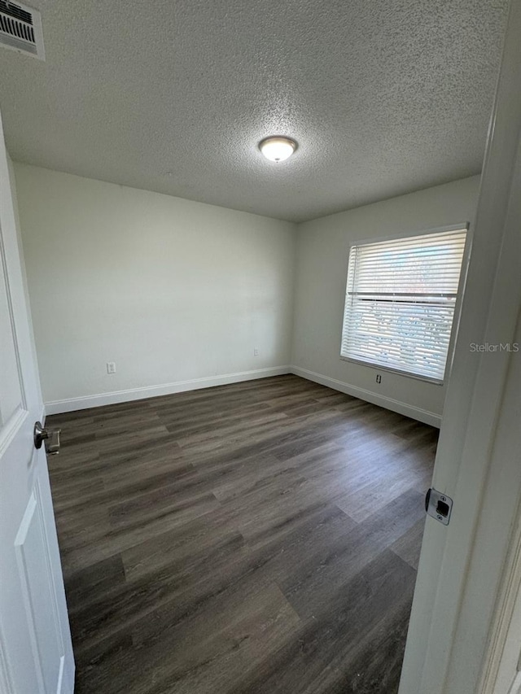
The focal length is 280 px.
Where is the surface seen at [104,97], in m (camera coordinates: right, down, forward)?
(-0.96, -1.54, 1.72)

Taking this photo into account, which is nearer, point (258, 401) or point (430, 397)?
point (430, 397)

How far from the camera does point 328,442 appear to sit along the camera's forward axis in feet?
8.82

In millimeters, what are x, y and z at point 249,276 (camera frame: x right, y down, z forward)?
(-166, -1073, 4242)

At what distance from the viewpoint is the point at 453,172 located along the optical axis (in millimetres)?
2564

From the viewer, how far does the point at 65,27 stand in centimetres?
129

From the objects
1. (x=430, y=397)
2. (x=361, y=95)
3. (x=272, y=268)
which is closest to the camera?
(x=361, y=95)

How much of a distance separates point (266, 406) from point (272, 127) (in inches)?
108

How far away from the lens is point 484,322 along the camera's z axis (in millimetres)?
469

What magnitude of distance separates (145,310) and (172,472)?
2.08 meters

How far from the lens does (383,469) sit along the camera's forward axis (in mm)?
2318

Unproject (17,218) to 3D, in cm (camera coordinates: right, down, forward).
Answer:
(-231, -122, 266)

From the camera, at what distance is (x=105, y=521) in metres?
1.72

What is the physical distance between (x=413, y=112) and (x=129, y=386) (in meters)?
3.72

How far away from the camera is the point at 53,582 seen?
89 cm

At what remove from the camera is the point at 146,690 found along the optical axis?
1.00 metres

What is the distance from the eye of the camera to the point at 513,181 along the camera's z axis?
1.38 ft

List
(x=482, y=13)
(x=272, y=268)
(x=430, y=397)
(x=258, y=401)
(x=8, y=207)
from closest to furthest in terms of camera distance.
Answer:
(x=8, y=207)
(x=482, y=13)
(x=430, y=397)
(x=258, y=401)
(x=272, y=268)

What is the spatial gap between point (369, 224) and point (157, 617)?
400 centimetres

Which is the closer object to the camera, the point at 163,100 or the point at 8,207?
the point at 8,207

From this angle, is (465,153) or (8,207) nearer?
(8,207)

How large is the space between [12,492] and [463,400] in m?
0.93

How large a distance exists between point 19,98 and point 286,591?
10.4 ft
